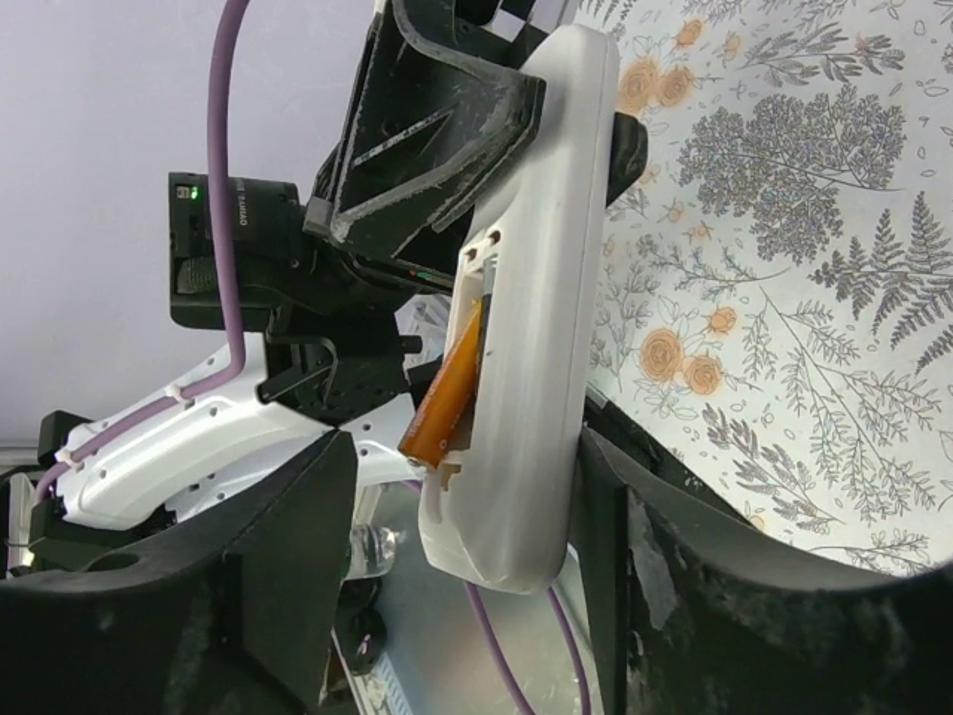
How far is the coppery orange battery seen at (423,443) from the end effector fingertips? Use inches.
0.4
